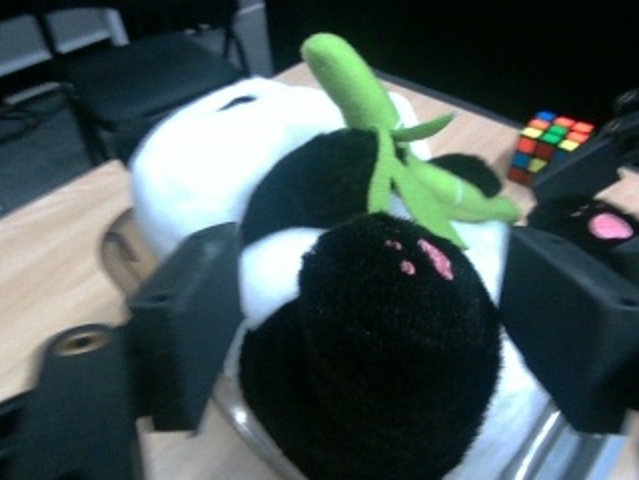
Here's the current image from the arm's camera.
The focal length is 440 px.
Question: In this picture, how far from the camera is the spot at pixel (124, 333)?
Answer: Roughly 7.0cm.

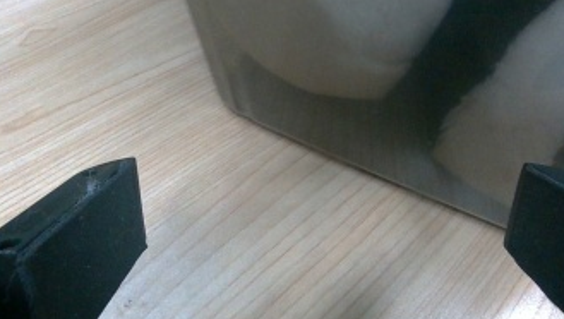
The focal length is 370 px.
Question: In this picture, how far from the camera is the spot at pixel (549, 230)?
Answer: Roughly 7.6cm.

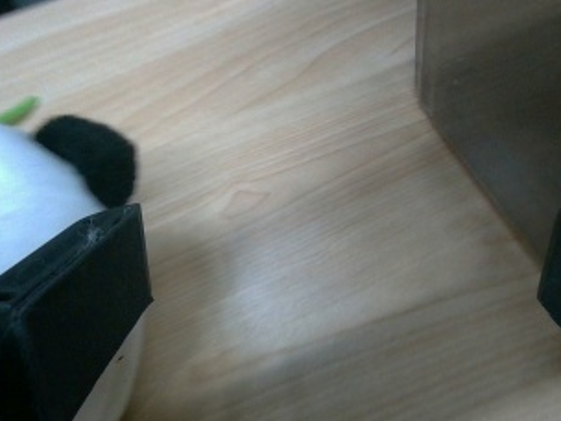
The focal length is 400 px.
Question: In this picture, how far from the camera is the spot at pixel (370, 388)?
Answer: Roughly 13.1cm.

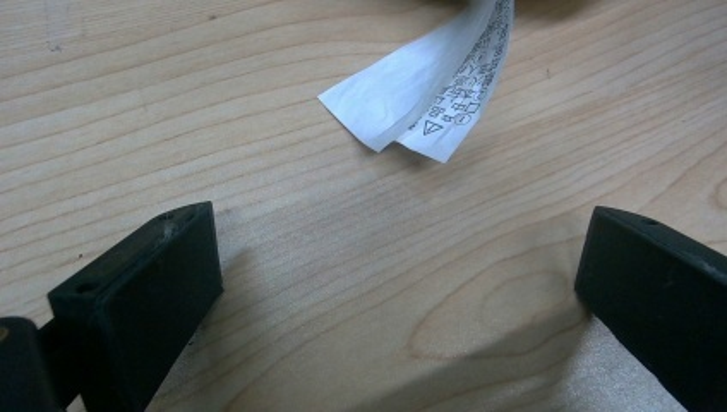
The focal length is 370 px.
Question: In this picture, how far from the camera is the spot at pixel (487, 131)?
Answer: Roughly 11.7cm.

